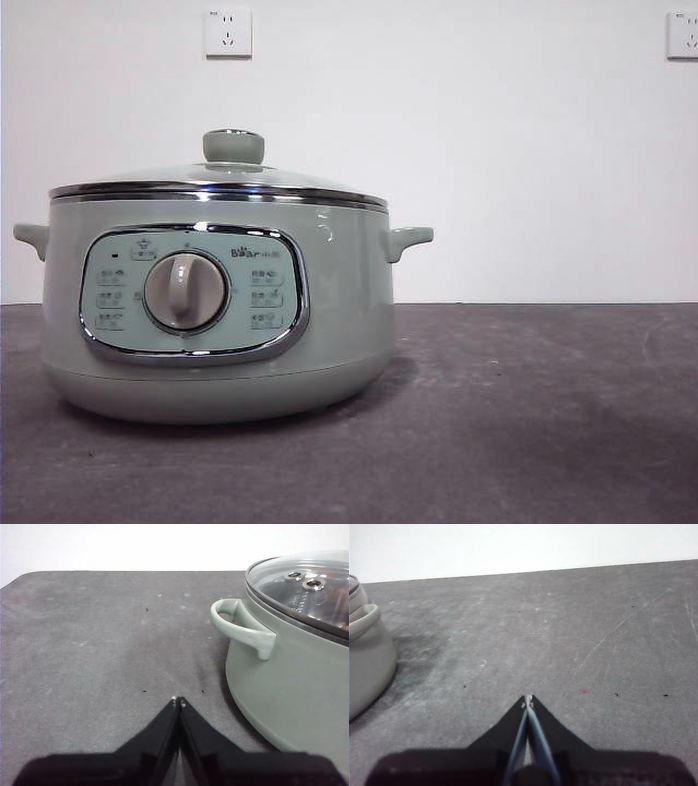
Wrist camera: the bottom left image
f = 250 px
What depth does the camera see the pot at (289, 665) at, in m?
The estimated depth of the pot at (289, 665) from the camera is 0.187 metres.

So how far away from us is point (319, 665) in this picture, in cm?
Seen from the camera, point (319, 665) lies at a depth of 17.0 centimetres.

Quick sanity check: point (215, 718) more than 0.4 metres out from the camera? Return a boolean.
False

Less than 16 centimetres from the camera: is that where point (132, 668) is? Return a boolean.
False

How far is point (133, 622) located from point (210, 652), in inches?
Between point (133, 622) and point (210, 652), the distance is 6.4 inches.

